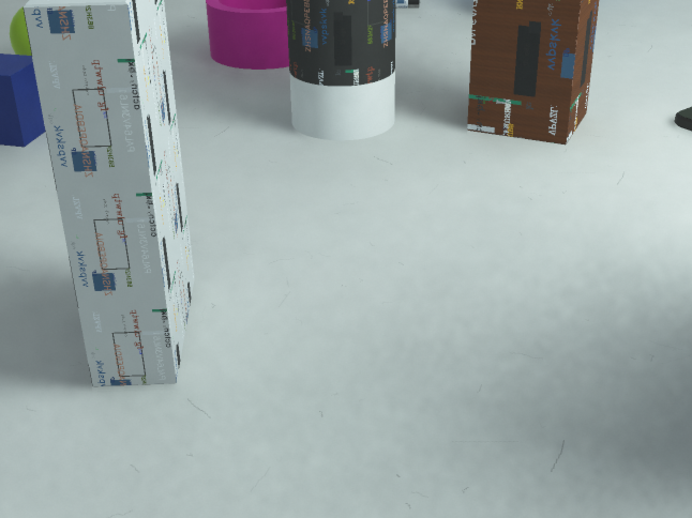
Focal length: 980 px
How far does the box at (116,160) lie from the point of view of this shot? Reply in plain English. I'd say 39.2 cm.
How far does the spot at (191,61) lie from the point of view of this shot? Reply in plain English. I'd say 85.6 cm.
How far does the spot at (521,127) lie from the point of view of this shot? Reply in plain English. I'd say 68.9 cm.
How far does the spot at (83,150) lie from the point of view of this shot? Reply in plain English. I'd say 39.0 cm.
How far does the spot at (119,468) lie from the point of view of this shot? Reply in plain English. I'd say 39.9 cm.
